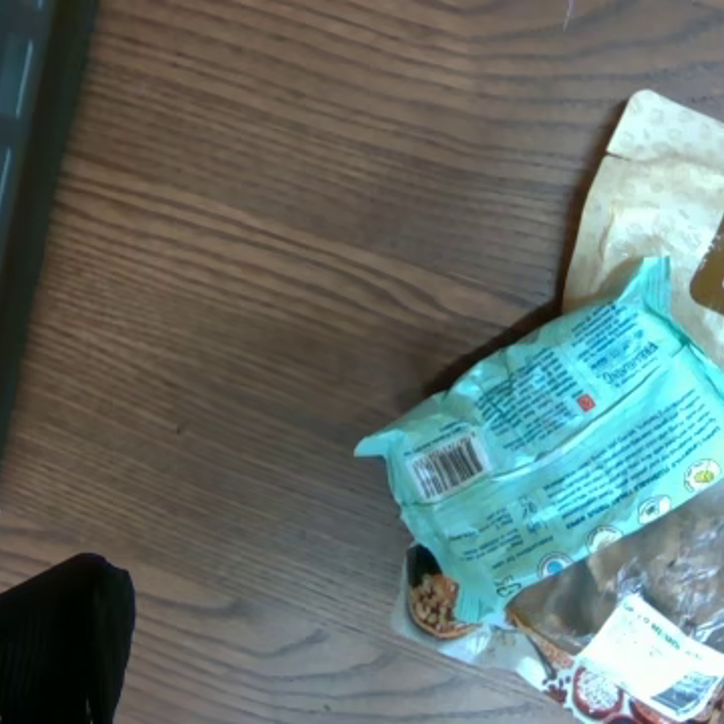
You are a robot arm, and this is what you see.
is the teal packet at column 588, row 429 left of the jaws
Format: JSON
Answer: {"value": false}
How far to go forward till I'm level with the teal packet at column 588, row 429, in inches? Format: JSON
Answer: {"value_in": 5}
